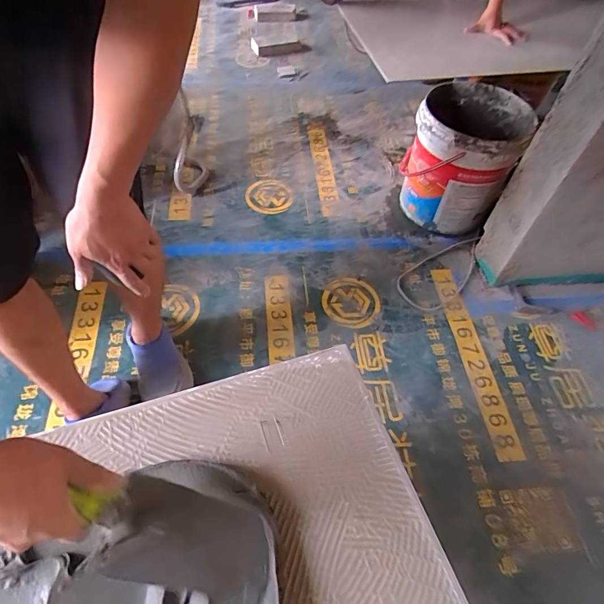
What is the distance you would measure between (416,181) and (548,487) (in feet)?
2.765

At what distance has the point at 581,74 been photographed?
78.6 centimetres

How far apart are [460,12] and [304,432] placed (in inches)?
65.17

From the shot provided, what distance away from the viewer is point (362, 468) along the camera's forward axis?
544mm

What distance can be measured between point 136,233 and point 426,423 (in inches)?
28.91

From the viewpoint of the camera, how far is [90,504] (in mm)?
363

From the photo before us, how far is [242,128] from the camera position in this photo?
1621mm

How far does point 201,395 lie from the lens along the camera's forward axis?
59.1 centimetres

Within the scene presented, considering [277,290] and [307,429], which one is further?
[277,290]

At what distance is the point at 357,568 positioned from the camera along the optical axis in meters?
0.480

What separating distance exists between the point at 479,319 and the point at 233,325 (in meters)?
0.664

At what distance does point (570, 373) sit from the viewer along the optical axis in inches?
41.73

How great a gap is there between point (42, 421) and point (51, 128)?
2.247 ft

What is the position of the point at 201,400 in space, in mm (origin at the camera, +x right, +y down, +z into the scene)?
(-142, 140, 586)

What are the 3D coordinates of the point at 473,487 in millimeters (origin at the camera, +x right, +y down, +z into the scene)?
(362, 393, 875)

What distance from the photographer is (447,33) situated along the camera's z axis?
1.395m

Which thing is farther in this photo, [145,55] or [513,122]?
[513,122]

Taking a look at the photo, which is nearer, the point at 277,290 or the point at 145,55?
the point at 145,55

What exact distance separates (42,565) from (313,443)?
330mm

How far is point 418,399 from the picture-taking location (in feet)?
3.224

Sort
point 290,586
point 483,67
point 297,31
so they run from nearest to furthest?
point 290,586
point 483,67
point 297,31

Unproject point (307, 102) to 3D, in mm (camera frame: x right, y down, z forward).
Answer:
(23, -851, 1761)

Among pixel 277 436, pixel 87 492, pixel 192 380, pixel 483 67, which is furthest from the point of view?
pixel 483 67
